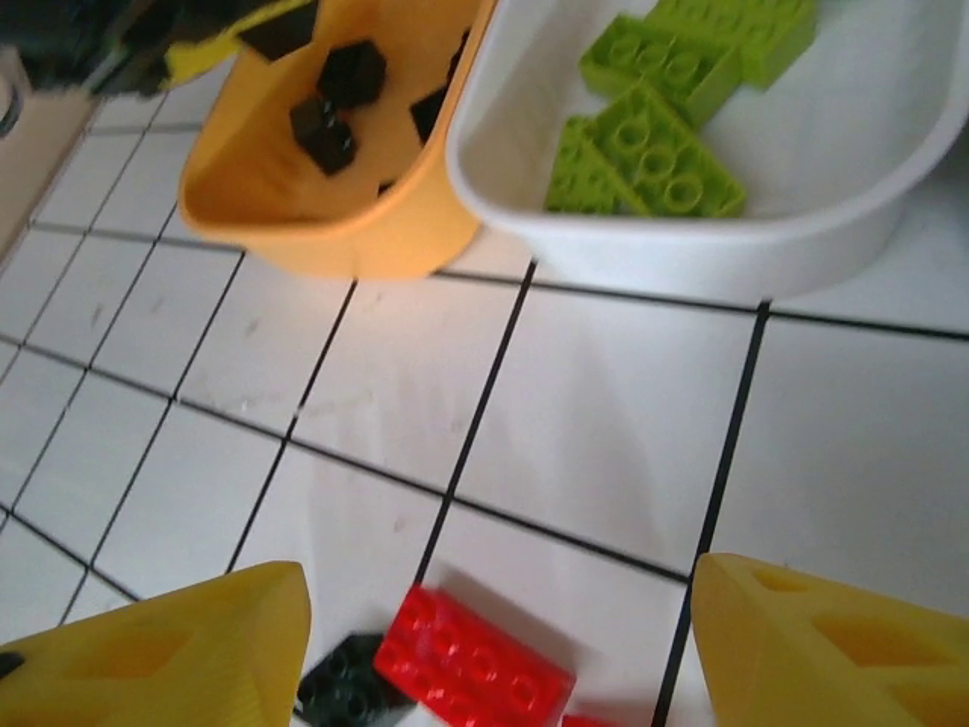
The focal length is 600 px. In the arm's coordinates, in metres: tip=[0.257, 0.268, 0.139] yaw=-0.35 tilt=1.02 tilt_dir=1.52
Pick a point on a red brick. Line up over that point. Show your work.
Red brick: pixel (473, 659)
Spot straight below the gripper: (662, 637)
Gap right in the image ≈ -0.058 m
Gap up in the image ≈ -0.005 m
Image right, in the arm's axes = (cos(yaw), sin(yaw)) = (cos(-0.35), sin(-0.35)) = (0.939, -0.343)
Image up, in the arm's axes = (-sin(yaw), cos(yaw)) = (0.343, 0.939)
Move = gap right × image right + gap up × image up = -0.058 × (0.939, -0.343) + (-0.005) × (0.343, 0.939) = (-0.056, 0.015) m
New position = tip + move = (0.257, 0.268) + (-0.056, 0.015) = (0.201, 0.283) m
Length of the move = √((-0.056)² + 0.015²) = 0.058 m
Already lined up (within 0.02 m)? 0.058 ≥ 0.02, so no
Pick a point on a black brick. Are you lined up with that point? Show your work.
Black brick: pixel (353, 689)
Spot straight below the gripper: (662, 637)
Gap right in the image ≈ -0.106 m
Gap up in the image ≈ -0.014 m
Image right, in the arm's axes = (cos(yaw), sin(yaw)) = (cos(-0.35), sin(-0.35)) = (0.939, -0.343)
Image up, in the arm's axes = (-sin(yaw), cos(yaw)) = (0.343, 0.939)
Move = gap right × image right + gap up × image up = -0.106 × (0.939, -0.343) + (-0.014) × (0.343, 0.939) = (-0.104, 0.023) m
New position = tip + move = (0.257, 0.268) + (-0.104, 0.023) = (0.153, 0.291) m
Length of the move = √((-0.104)² + 0.023²) = 0.107 m
Lined up (within 0.02 m)? 0.107 ≥ 0.02, so no
